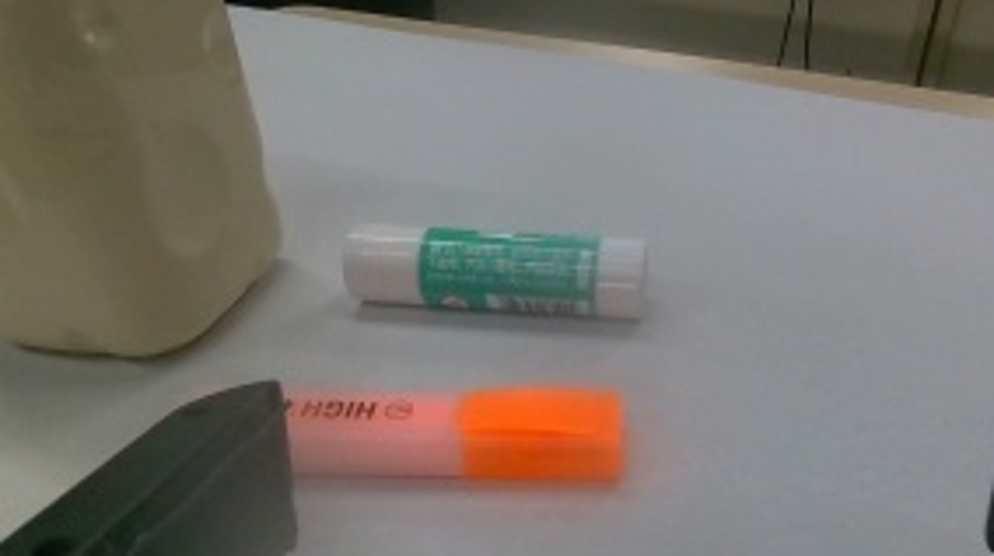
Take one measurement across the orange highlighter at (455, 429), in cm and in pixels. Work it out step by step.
Actual size ≈ 2.0 cm
Edge pixels: (455, 396), (455, 477)
Size in pixels = 477 − 396 = 81 px
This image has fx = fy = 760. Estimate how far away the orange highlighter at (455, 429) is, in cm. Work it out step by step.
Depth = focal length × actual size / size in pixels = 760 × 2.0 / 81 = 18.8 cm
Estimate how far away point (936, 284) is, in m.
0.257
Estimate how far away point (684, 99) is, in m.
0.403
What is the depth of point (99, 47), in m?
0.181
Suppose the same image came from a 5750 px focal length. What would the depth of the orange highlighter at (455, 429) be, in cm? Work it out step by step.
Depth = focal length × actual size / size in pixels = 5750 × 2.0 / 81 = 142.0 cm
